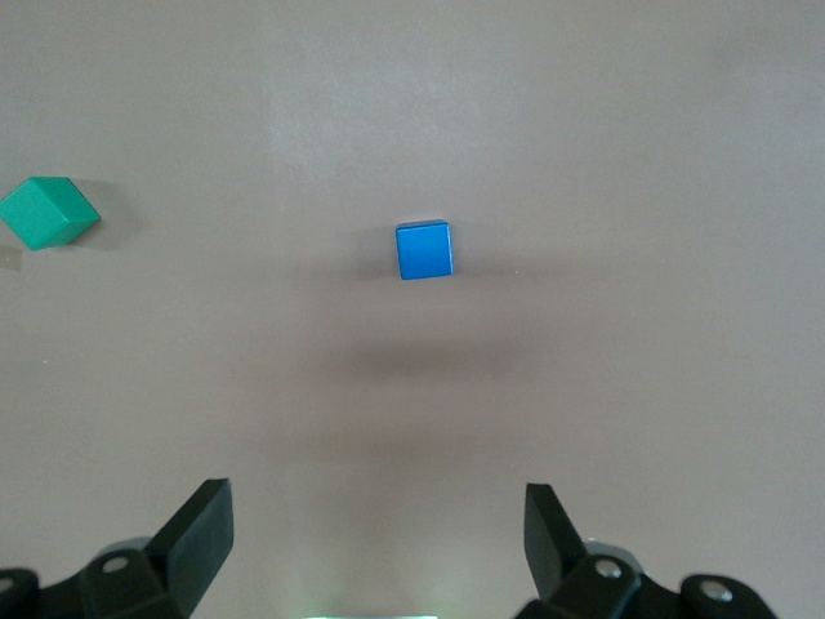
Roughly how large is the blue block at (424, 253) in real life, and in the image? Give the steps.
Physical size ≈ 5.3 cm
Edges: (421, 221), (427, 278)
Apparent size = √((427 − 421)² + (278 − 221)²) = 57 px
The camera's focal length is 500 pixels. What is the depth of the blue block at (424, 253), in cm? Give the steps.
Depth = focal length × physical size ÷ apparent size = 500 × 5.3 ÷ 57 = 46.5 cm
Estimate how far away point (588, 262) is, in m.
0.522
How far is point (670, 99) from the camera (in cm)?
48.1
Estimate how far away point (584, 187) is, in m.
0.502
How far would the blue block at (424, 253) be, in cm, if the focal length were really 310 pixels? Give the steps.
Depth = focal length × physical size ÷ apparent size = 310 × 5.3 ÷ 57 = 28.8 cm
